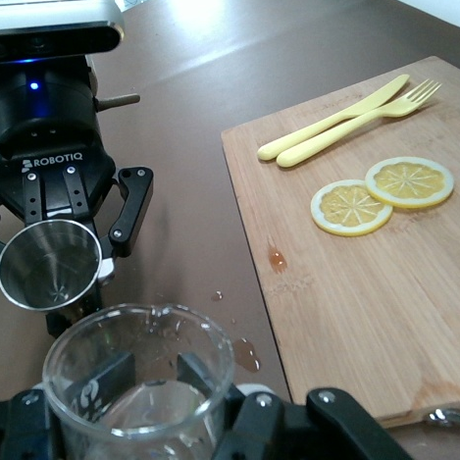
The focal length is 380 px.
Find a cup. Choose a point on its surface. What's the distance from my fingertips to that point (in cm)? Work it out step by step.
Where the fingertips would meet: at (159, 364), depth ≈ 16.4 cm
Cup: at (137, 377), depth ≈ 14.7 cm
Ahead = object depth − fingertip depth = 14.7 − 16.4 = -1.7 cm
Right of the fingertips ≈ -0.7 cm
Down from the fingertips ≈ -0.1 cm
Straight-line distance = √(ahead² + right² + down²) = √((-1.7)² + (-0.7)² + (-0.1)²) = 1.8 cm
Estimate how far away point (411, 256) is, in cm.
24.4
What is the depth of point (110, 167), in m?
0.242
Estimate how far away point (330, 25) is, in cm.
59.5
